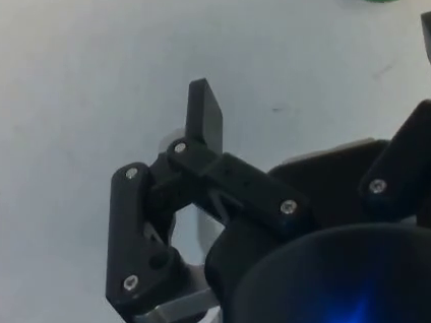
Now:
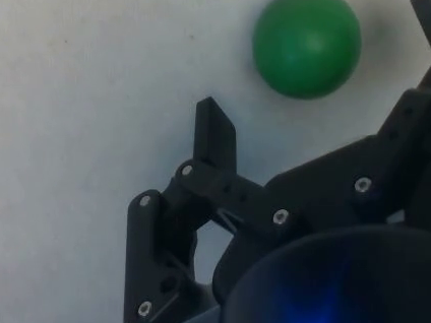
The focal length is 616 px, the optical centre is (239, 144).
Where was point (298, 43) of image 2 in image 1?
out of view
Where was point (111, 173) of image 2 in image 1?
[197, 30]
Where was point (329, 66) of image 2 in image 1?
out of view
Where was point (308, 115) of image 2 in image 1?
[362, 24]
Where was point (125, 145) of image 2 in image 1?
[216, 10]
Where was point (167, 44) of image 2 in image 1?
out of view
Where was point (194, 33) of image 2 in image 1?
out of view
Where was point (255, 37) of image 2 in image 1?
out of view
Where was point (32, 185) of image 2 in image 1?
[135, 23]
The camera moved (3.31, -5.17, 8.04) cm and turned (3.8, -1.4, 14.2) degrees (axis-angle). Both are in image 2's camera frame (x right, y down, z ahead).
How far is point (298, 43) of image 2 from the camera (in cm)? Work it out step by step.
Match in image 1: out of view, so can't triangulate
Depth ≈ 23.8 cm
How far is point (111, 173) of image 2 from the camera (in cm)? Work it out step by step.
Match in image 1: (197, 30)
Lens distortion: small
With the camera's turn undone = (197, 30) rotated by (-3.8, 1.4, -14.2) degrees = (191, 83)
Parallax in y = 83 − 173 = -90 px
Pixels from centre = 83 − 144 = -61 px
Depth = (focal length × move down − pixels from centre × move ahead) ÷ parallax = (616 × (-5.17) − (-61) × 8.04) ÷ (-90) = (-3184.72 − (-490.44)) ÷ (-90) = -2694.28 ÷ (-90) = 29.9 cm
